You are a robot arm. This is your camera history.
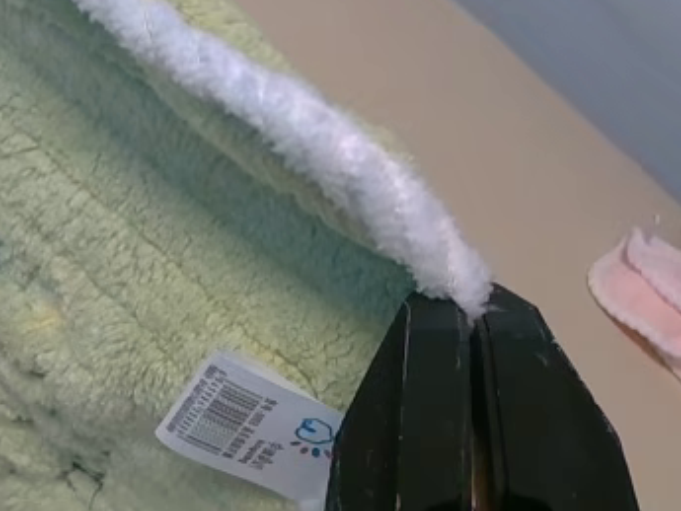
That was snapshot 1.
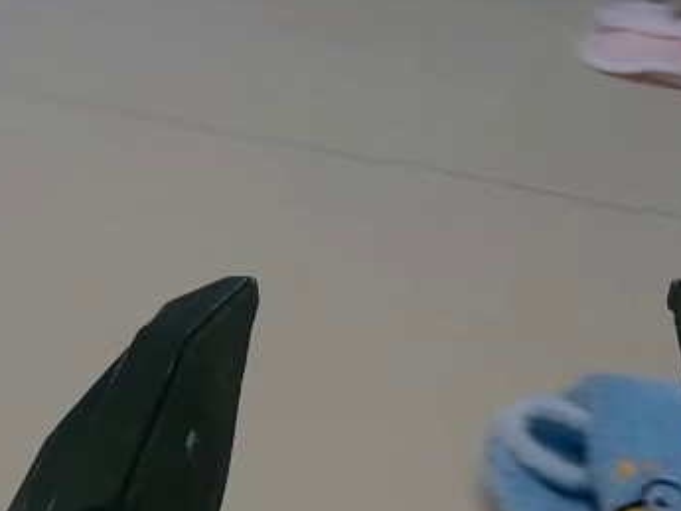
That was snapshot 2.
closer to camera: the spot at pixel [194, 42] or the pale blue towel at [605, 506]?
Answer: The pale blue towel at [605, 506].
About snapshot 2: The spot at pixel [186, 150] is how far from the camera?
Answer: 41.2 centimetres.
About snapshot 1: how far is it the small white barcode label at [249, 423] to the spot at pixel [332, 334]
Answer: 2.3 centimetres.
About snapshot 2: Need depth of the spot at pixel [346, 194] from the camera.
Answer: 39.4 centimetres.
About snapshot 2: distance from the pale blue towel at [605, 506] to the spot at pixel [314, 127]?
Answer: 30.6 centimetres.
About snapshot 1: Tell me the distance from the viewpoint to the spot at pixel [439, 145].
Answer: 62.1 centimetres.
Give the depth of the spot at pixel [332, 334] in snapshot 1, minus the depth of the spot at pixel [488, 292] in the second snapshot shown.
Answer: -20.4 centimetres.
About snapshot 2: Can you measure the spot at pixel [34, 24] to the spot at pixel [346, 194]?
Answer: 29.4 centimetres.
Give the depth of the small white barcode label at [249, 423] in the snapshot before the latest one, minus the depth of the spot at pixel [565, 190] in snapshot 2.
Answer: -29.5 centimetres.
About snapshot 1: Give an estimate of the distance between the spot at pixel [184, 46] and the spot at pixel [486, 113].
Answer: 63.2 centimetres.
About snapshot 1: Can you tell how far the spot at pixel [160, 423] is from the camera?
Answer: 14.4 centimetres.
